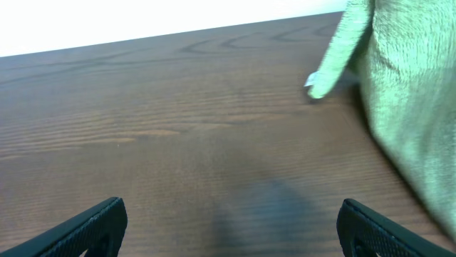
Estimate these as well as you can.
In gripper coordinates, the offset from the fingertips to the cloth near (393, 43) is 6.4 inches right, 1.9 inches up and 6.8 inches forward.
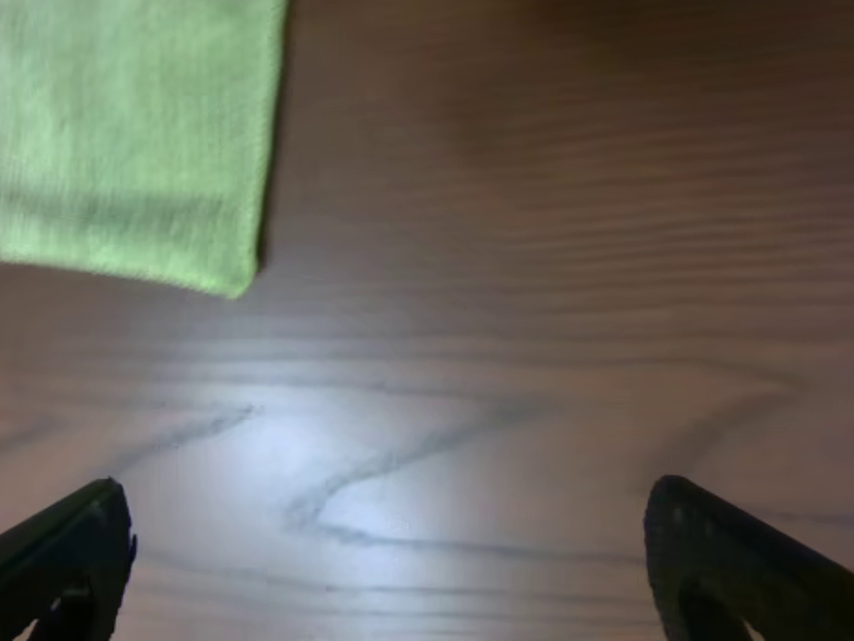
In gripper coordinates, the offset from the fingertips to the cloth near (35, 113) is 5.0 inches left, 1.8 inches up and 6.0 inches forward.
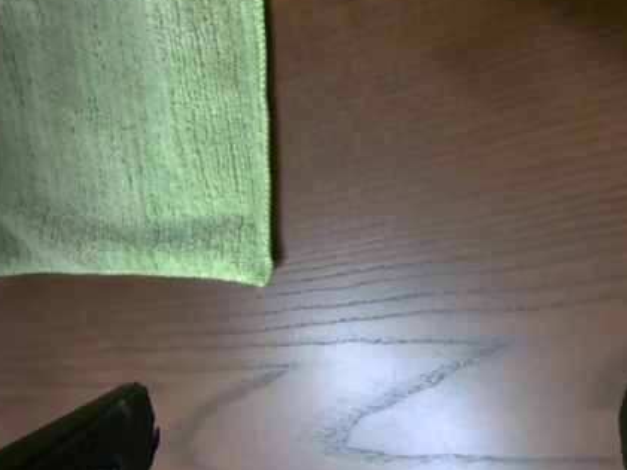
In gripper coordinates, the offset from the fingertips to the cloth near (88, 104) is 5.8 inches left, 1.4 inches up and 7.0 inches forward.
